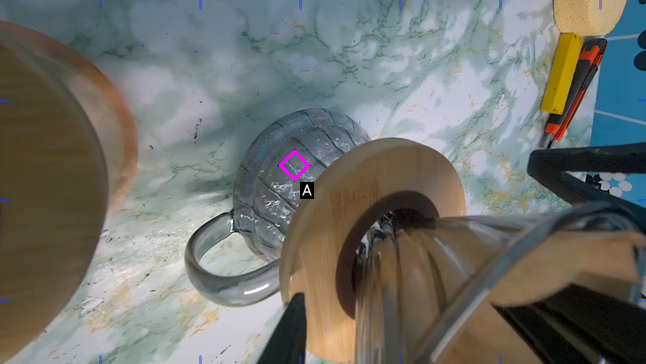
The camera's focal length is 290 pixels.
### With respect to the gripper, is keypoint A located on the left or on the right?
left

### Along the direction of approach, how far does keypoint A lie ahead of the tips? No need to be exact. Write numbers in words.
eight centimetres

